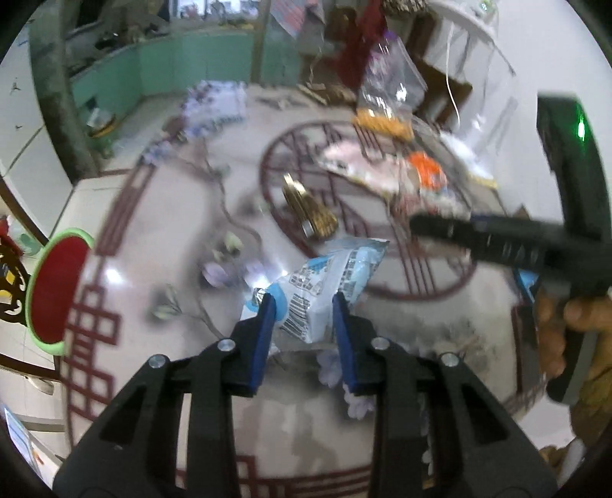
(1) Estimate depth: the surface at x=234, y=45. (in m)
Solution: 1.671 metres
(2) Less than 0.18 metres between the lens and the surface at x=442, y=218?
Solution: Yes
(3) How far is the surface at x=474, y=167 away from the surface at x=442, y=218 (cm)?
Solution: 57.1 centimetres
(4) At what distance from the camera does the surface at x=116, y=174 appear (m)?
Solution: 1.241 metres
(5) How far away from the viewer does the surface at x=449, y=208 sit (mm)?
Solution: 160 millimetres
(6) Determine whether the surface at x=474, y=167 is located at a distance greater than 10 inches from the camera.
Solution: Yes
